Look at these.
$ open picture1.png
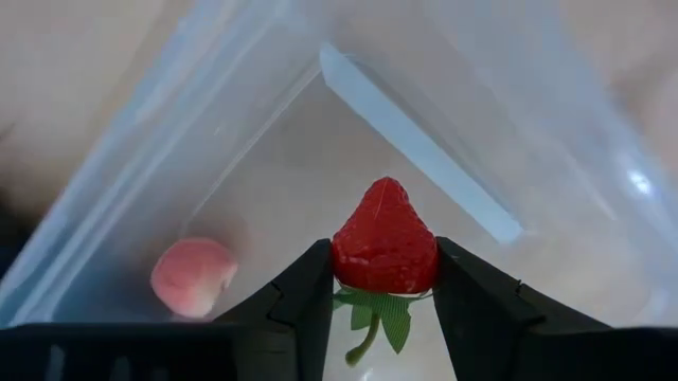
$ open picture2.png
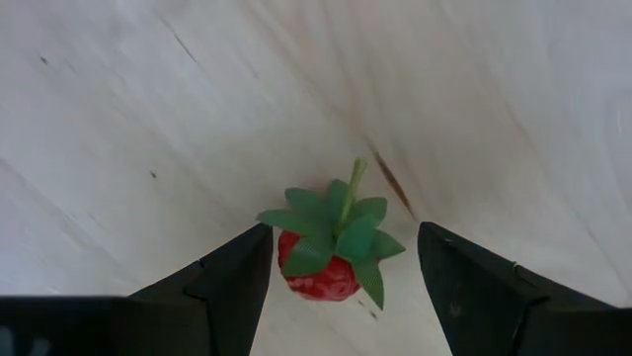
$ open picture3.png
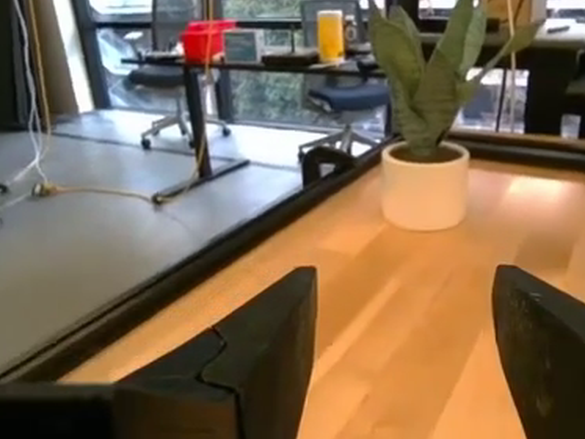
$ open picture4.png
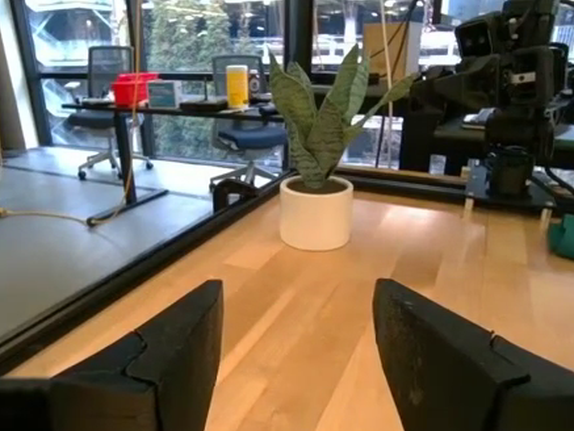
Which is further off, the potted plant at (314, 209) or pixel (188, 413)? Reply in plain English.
Of the potted plant at (314, 209) and pixel (188, 413), the more remote from the camera is the potted plant at (314, 209).

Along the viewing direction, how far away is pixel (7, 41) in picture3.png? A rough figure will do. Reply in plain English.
Looking through the camera, pixel (7, 41) in picture3.png is about 414 cm away.

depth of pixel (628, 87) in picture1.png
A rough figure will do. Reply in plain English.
The camera's distance to pixel (628, 87) in picture1.png comes out to 13 cm.

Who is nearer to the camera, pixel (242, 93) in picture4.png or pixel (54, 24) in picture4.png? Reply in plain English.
Looking at pixel (242, 93) in picture4.png and pixel (54, 24) in picture4.png, the camera sits closer to pixel (242, 93) in picture4.png.

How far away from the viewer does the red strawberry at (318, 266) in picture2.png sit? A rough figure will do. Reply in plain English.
The depth of the red strawberry at (318, 266) in picture2.png is 10 cm.

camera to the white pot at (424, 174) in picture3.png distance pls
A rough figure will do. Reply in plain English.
Measured from the camera, the white pot at (424, 174) in picture3.png is 51 cm away.

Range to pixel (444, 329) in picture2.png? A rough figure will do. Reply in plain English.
Pixel (444, 329) in picture2.png has a depth from the camera of 9 cm.

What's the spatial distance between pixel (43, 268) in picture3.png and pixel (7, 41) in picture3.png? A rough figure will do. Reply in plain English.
The estimated distance from pixel (7, 41) in picture3.png to pixel (43, 268) in picture3.png is 250 cm.

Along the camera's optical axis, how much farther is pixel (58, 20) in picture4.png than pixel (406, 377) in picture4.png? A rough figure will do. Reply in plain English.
Taking pixel (406, 377) in picture4.png as the reference, pixel (58, 20) in picture4.png is farther away by 418 cm.

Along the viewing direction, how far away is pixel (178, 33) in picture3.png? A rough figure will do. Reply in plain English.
Relative to the camera, pixel (178, 33) in picture3.png sits at a depth of 369 cm.

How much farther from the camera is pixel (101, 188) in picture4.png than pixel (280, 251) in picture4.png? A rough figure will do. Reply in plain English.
The depth of pixel (101, 188) in picture4.png minus the depth of pixel (280, 251) in picture4.png comes out to 313 cm.

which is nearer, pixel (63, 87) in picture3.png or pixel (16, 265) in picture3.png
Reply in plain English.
From the camera's viewpoint, the closer of pixel (63, 87) in picture3.png and pixel (16, 265) in picture3.png is pixel (16, 265) in picture3.png.

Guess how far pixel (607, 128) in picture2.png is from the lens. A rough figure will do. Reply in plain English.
In camera coordinates, pixel (607, 128) in picture2.png has a depth of 10 cm.

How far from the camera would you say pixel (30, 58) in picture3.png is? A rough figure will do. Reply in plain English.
Pixel (30, 58) in picture3.png lies at roughly 449 cm from the camera.

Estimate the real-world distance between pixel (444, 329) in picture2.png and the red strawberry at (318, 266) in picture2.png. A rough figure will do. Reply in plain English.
The Euclidean distance from pixel (444, 329) in picture2.png to the red strawberry at (318, 266) in picture2.png measures 4 cm.

